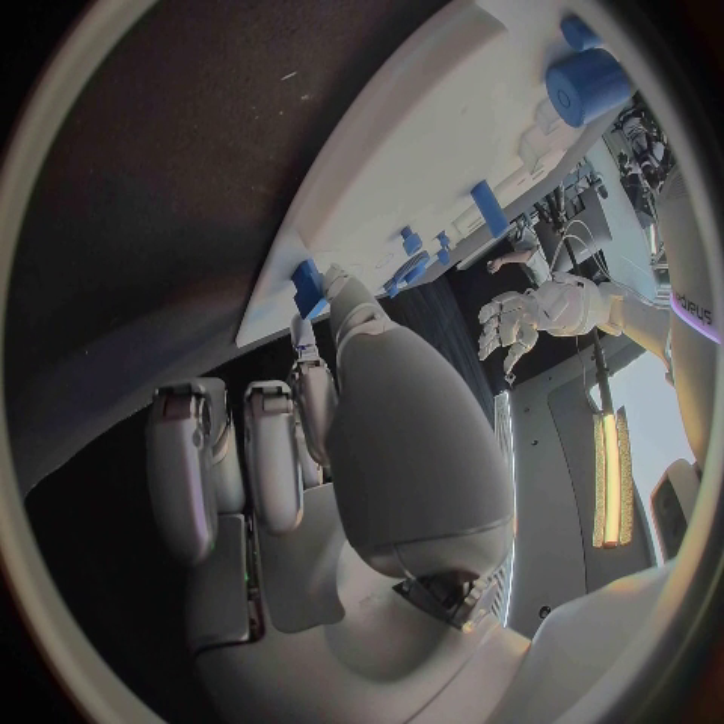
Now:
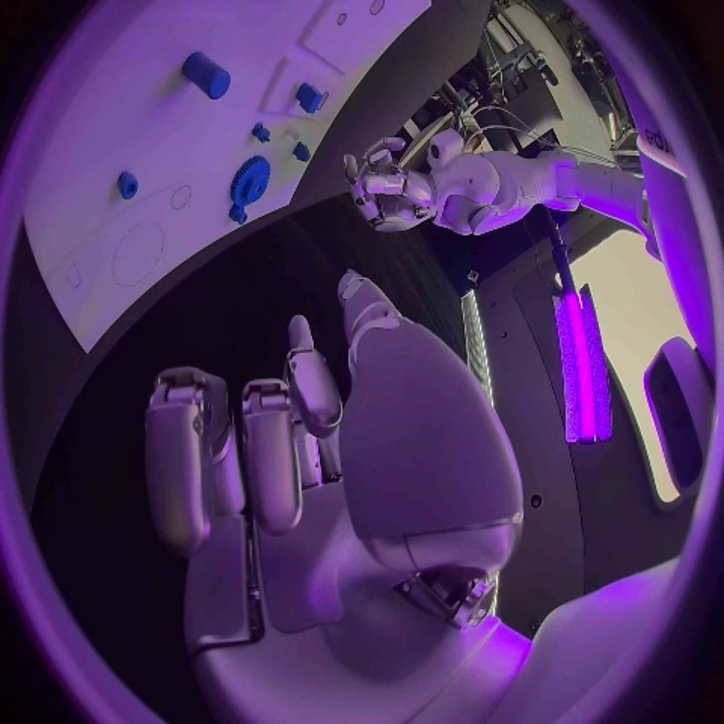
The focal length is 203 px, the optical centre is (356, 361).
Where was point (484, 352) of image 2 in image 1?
[513, 455]
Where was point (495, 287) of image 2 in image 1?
[530, 392]
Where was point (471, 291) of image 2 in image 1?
[505, 392]
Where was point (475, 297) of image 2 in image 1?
[509, 399]
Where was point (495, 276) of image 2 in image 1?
[531, 382]
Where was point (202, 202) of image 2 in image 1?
[384, 270]
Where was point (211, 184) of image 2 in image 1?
[397, 260]
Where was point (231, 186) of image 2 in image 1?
[401, 265]
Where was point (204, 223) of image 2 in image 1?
[370, 285]
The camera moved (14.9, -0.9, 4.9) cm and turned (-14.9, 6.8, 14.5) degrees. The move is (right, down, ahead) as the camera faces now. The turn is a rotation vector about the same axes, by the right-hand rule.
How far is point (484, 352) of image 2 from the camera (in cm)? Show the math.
Same point in image 1: (513, 455)
Lens distortion: too large to triangulate
Depth ~ 174.4 cm
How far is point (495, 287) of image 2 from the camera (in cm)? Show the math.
Same point in image 1: (530, 392)
Lens distortion: too large to triangulate
Depth ~ 210.7 cm
